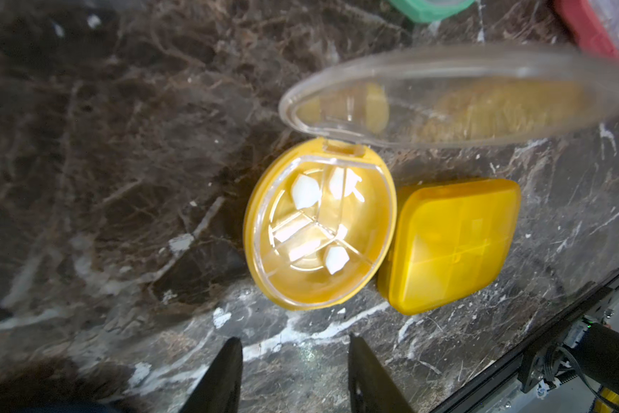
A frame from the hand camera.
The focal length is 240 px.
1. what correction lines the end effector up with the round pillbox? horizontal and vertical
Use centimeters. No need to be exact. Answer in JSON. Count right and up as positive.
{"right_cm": 1, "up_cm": 4}
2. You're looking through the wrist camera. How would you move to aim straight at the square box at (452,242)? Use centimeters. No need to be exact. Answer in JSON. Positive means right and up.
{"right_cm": 9, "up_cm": 1}
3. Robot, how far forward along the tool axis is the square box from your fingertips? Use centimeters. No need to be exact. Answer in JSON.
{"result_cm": 5}
